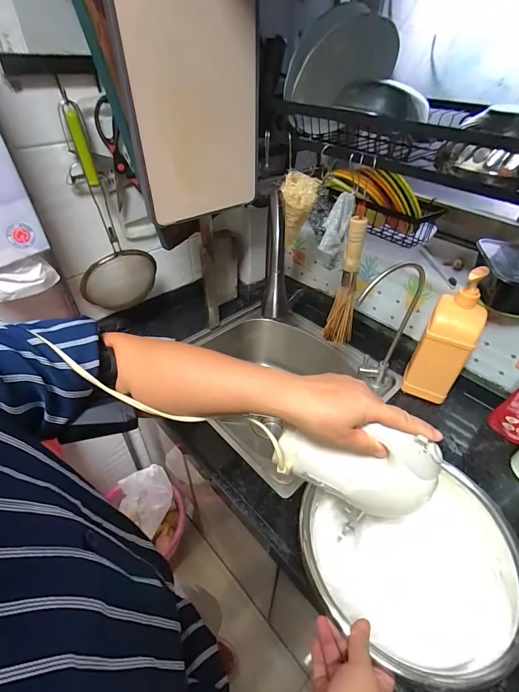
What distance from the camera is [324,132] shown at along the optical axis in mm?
668

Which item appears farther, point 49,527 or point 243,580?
point 243,580

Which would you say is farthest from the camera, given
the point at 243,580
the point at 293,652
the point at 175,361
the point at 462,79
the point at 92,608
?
the point at 243,580

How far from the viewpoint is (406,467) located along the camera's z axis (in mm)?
343

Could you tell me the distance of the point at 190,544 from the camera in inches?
48.80

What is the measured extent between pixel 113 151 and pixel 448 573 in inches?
34.89

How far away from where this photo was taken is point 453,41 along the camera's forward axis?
0.682 metres

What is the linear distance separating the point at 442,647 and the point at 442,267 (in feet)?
2.133

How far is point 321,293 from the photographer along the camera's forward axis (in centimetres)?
94.9

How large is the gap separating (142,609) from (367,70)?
81.5 cm

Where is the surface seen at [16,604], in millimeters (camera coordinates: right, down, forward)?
(-121, 129, 168)

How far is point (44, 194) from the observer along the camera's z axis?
0.616 m

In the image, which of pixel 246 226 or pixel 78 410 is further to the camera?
pixel 246 226

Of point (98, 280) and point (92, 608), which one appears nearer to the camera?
point (92, 608)

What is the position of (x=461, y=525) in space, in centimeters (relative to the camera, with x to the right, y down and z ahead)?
(28.6, 25.4, 47.7)

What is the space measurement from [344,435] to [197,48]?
24.92 inches

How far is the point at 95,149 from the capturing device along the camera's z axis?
2.026 ft

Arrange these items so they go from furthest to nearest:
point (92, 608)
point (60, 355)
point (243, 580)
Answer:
point (243, 580) → point (60, 355) → point (92, 608)

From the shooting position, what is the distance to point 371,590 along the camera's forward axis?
48.2 centimetres

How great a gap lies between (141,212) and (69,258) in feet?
0.600

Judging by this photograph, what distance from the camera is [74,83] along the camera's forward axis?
0.567 m

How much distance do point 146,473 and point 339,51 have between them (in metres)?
1.121

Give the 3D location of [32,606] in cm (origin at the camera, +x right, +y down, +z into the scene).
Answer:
(-11.6, 13.3, 17.2)
